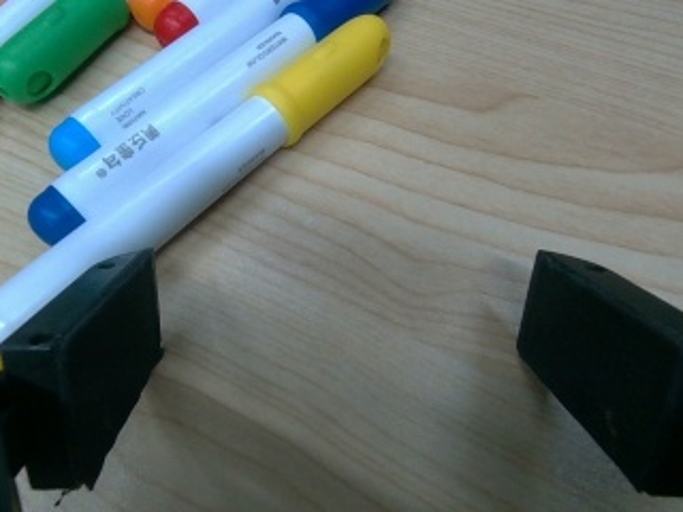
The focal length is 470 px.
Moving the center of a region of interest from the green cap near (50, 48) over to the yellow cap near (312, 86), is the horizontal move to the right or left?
right
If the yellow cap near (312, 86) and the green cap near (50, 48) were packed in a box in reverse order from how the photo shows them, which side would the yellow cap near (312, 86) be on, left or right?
left
